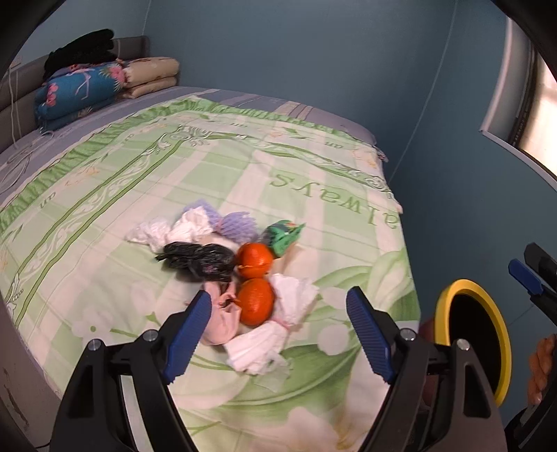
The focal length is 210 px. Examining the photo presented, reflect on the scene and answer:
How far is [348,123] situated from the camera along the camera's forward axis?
1.242 metres

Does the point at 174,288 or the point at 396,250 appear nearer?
the point at 174,288

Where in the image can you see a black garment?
(83,48)

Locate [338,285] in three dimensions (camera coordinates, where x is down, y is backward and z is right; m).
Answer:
(0.077, -0.320, 0.094)

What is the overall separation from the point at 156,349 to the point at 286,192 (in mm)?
429

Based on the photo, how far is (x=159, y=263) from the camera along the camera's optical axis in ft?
0.915

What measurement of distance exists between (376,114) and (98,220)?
1.709 metres

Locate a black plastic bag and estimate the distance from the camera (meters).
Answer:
[200,259], 0.231 meters

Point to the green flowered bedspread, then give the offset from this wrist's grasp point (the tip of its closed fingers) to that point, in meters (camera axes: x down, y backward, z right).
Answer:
(313, 173), offset (-0.200, -0.411, 0.092)

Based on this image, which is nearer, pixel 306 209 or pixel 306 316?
pixel 306 316

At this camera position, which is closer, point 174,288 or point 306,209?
point 174,288

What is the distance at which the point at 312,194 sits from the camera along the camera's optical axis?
0.479m

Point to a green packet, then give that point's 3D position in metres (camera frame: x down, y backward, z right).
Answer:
(282, 234), at (-0.003, -0.307, 0.005)

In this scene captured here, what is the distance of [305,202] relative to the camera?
0.455m

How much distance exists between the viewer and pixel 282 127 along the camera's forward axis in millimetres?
749

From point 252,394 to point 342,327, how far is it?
0.491 feet

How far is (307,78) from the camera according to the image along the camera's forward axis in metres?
1.269

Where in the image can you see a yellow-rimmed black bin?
(501,347)

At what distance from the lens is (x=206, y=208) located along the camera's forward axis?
0.353 m

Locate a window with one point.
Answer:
(543,115)

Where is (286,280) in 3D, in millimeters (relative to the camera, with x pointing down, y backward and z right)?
(56, -272, 11)

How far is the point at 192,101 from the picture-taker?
850 mm

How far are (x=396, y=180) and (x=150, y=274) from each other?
168.4 centimetres
